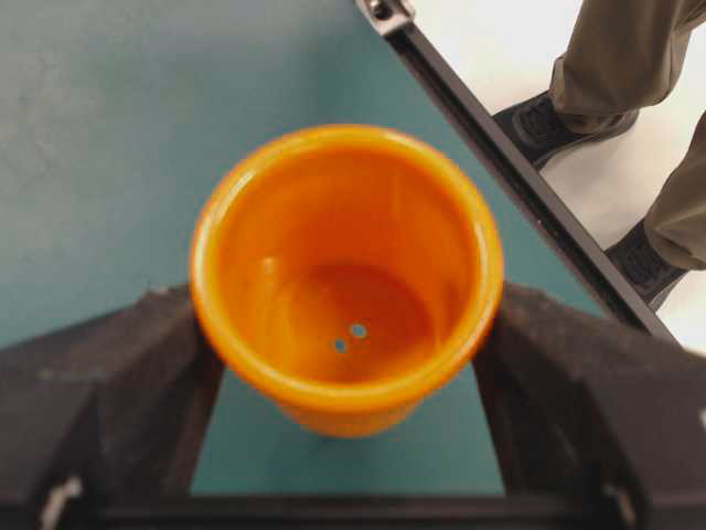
Q1. Does the cup at <345, 275> sit beyond the 9.2 cm mark from the camera? If it isn't there, say "None".
A1. Yes

